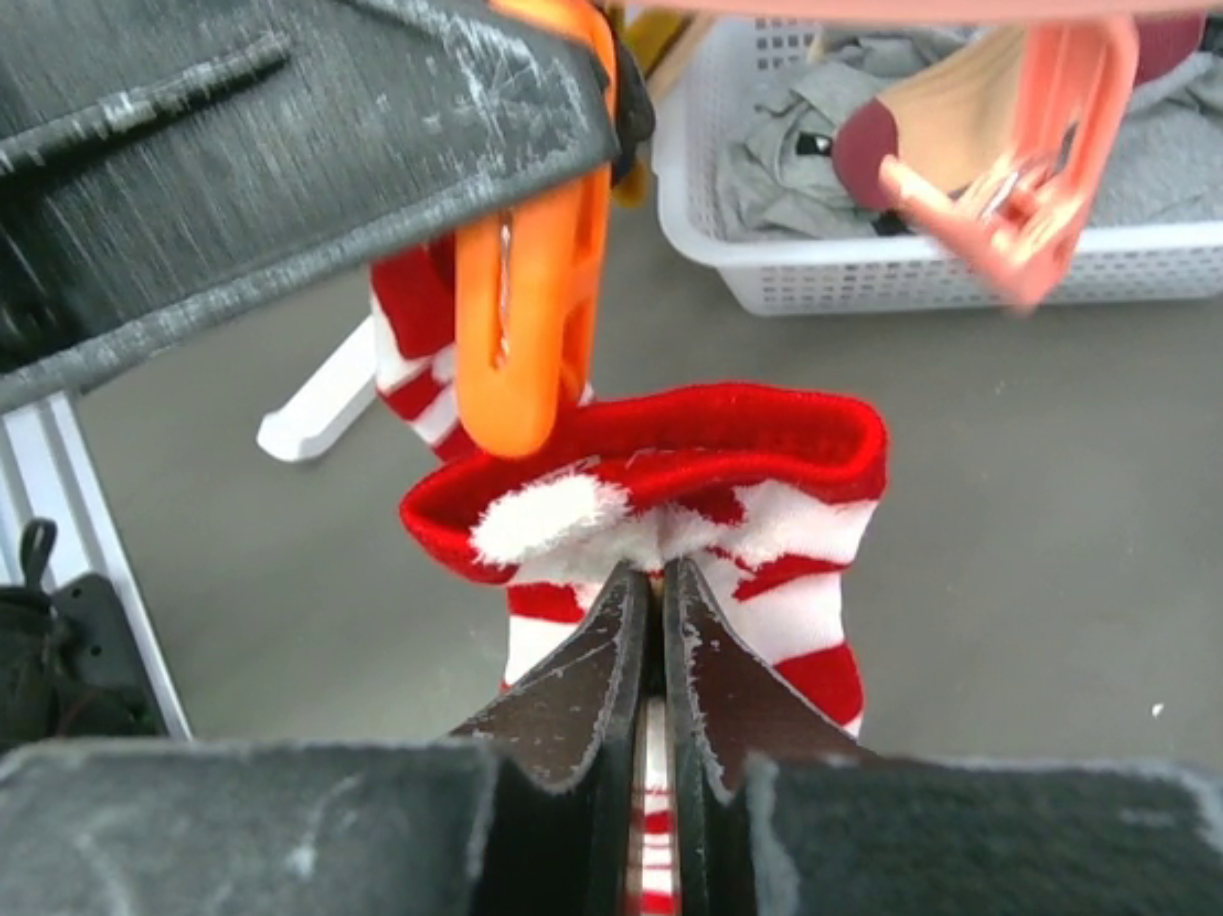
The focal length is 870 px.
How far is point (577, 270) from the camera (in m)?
0.117
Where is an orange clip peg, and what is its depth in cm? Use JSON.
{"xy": [533, 257], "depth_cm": 10.9}
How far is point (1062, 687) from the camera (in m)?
0.410
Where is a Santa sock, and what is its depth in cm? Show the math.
Location: (753, 482)
Edge pixels: (402, 507), (849, 564)
Apparent span = sqrt((849 - 402)**2 + (564 - 507)**2) = 451 px
True span ~ 7.3 cm
Distance from the camera = focal length * true span / apparent span = 870 * 7.3 / 451 = 14.1 cm
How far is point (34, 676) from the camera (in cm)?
36.0
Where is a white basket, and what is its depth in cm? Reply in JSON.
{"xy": [1171, 261], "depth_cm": 42.9}
